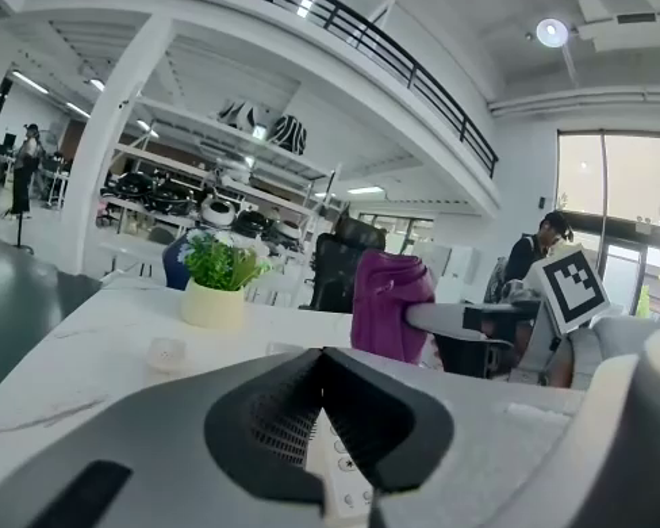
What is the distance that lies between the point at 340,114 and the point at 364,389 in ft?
9.580

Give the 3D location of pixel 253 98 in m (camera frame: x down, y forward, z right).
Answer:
(-2.387, 2.290, -1.096)

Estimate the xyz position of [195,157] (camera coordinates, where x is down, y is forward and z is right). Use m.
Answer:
(-3.022, 4.752, -3.895)

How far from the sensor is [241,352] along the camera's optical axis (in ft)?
1.047

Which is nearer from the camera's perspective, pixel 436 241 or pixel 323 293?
pixel 323 293

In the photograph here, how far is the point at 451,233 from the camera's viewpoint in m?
3.852

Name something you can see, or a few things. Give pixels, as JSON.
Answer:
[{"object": "keypad", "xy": [340, 474]}]

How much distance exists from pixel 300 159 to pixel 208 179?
799 millimetres

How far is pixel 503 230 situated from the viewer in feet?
9.881

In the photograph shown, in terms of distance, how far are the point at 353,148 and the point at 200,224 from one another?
2.700 meters

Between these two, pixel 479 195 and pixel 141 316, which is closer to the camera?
pixel 141 316

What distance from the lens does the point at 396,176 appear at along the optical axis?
361.5cm

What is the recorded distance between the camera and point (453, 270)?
11.439 ft

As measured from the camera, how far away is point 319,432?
176mm

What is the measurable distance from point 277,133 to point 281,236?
3.032ft

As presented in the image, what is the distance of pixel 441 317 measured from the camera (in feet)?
0.590

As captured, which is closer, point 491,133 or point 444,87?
point 444,87

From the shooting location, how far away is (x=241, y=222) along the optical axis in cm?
172.4
